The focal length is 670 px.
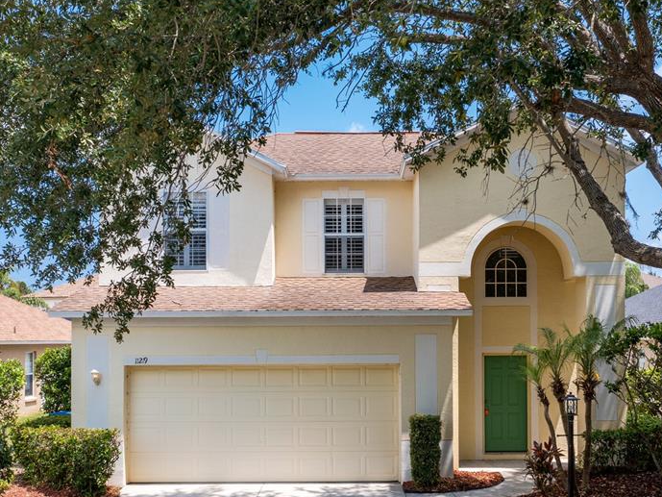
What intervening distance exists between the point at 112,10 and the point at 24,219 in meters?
2.65

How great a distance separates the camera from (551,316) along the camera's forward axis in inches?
581

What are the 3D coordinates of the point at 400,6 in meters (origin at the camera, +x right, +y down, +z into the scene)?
(0.70, -2.42, 6.78)

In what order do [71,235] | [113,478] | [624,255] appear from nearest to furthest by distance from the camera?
[71,235], [624,255], [113,478]

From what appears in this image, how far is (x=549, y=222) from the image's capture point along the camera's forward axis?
13.5 metres

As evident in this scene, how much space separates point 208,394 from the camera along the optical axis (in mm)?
12826

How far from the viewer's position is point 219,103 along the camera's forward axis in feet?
23.5

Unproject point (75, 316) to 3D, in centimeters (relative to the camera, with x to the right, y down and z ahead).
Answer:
(-463, 124, 1231)

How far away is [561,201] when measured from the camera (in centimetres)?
1353

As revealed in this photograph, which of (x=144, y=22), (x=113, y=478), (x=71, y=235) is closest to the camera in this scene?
(x=144, y=22)

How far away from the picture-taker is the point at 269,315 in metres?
12.4

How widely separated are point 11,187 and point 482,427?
1084 cm

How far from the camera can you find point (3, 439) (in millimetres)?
7647

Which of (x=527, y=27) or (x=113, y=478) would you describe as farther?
(x=113, y=478)

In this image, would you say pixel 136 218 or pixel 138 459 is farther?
pixel 138 459

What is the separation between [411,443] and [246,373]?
3400 mm

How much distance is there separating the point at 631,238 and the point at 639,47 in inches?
90.8

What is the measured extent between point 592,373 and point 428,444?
10.3 ft

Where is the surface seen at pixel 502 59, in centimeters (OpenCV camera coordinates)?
(165, -181, 644)

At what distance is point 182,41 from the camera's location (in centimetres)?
645

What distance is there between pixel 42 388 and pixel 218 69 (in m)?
15.1

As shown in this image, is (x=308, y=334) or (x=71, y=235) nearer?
(x=71, y=235)

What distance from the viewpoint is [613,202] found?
13.4 metres
